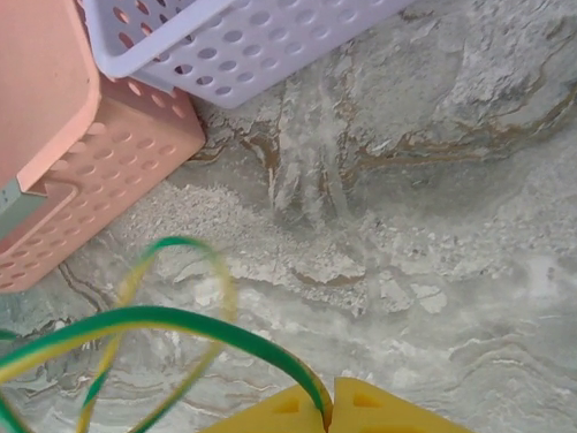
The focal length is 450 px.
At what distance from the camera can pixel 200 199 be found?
0.886 ft

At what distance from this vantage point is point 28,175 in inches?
8.43

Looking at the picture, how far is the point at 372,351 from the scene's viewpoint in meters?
0.206

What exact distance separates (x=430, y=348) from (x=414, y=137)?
0.319 ft

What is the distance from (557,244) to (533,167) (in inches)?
1.33

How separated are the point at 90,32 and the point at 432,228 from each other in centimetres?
17.4

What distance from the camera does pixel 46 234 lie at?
274mm

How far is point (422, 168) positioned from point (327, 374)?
10.9 cm

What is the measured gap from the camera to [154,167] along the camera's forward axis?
0.265 m

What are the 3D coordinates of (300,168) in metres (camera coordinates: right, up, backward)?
(0.006, 0.025, -0.239)

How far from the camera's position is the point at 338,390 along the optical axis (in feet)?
0.276

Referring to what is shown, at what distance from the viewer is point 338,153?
229mm

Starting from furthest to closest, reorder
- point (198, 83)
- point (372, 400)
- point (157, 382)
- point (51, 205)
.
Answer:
point (157, 382) → point (51, 205) → point (198, 83) → point (372, 400)

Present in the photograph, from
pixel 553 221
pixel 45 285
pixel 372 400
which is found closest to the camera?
pixel 372 400

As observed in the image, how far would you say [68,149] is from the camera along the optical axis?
0.667 ft

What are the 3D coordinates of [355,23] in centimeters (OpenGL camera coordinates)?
(3.3, 9.3, -21.9)

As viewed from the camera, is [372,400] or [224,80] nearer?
[372,400]

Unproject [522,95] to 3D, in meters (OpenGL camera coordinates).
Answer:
(0.101, 0.052, -0.188)

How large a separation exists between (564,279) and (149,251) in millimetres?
228

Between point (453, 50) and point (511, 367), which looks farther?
point (453, 50)

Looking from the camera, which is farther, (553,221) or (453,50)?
(453,50)

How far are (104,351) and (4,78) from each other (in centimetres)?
24.7

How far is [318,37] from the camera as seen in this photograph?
21.9 centimetres
